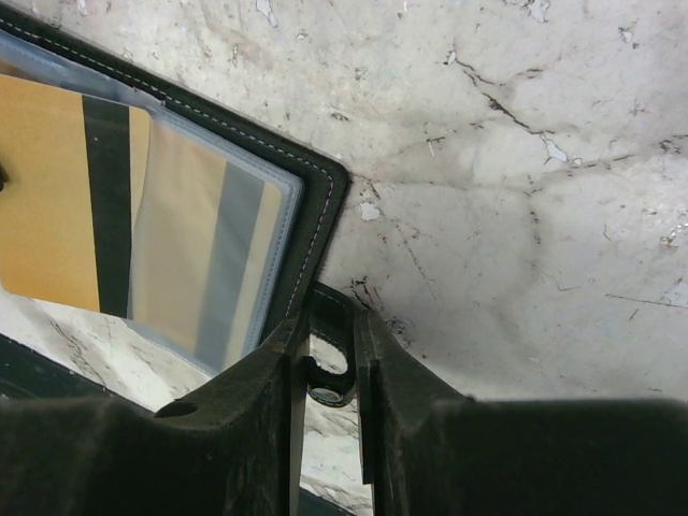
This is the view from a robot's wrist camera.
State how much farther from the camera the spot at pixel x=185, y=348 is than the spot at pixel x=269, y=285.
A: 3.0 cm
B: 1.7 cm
A
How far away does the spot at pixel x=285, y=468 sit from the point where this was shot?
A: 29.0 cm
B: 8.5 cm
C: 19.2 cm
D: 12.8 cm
B
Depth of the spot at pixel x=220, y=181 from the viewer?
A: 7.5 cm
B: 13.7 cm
B
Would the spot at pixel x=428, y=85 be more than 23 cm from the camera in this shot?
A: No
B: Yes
A
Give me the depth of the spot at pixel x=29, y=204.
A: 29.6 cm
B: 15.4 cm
B
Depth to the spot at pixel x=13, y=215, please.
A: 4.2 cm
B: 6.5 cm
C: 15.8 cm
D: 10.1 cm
C
